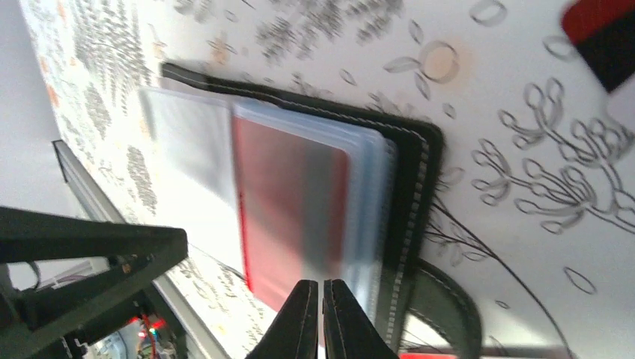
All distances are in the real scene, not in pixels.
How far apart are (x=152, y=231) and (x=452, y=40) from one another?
0.12m

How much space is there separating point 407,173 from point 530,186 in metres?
0.03

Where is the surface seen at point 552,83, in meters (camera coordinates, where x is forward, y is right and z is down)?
(0.063, 0.046, -0.020)

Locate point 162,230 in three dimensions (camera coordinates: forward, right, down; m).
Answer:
(0.129, -0.063, 0.019)

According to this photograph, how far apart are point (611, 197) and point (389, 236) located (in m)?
0.05

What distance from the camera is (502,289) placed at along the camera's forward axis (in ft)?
0.27

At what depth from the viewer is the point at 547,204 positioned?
7.0 centimetres

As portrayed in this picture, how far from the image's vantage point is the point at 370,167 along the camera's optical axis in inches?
3.53

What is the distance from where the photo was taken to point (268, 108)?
115 millimetres

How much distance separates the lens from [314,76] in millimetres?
105

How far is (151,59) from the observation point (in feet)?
0.60

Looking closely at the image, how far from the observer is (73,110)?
357mm

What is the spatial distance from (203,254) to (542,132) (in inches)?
8.25

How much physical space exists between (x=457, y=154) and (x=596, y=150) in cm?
2.7

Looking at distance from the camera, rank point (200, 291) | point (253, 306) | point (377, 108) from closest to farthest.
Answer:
1. point (377, 108)
2. point (253, 306)
3. point (200, 291)

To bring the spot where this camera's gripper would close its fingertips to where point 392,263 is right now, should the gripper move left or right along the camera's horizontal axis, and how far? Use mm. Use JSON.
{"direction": "right", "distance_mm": 21}

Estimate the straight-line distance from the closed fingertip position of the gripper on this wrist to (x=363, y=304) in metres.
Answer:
0.02

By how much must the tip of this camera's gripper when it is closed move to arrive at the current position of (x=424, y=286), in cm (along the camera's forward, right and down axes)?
(0.2, 3.0, -0.2)

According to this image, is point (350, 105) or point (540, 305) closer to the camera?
point (540, 305)

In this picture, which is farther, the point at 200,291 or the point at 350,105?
the point at 200,291

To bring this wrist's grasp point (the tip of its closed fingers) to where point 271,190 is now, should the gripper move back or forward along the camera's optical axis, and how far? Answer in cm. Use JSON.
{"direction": "forward", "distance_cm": 2.3}

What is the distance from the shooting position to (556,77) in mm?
62

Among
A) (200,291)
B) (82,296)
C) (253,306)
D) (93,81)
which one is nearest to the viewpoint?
(82,296)

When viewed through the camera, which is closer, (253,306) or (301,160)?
(301,160)

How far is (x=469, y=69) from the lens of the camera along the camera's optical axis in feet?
0.24

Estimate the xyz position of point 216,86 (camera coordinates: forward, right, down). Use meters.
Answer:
(0.141, -0.045, -0.042)

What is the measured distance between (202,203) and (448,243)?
13.6 cm
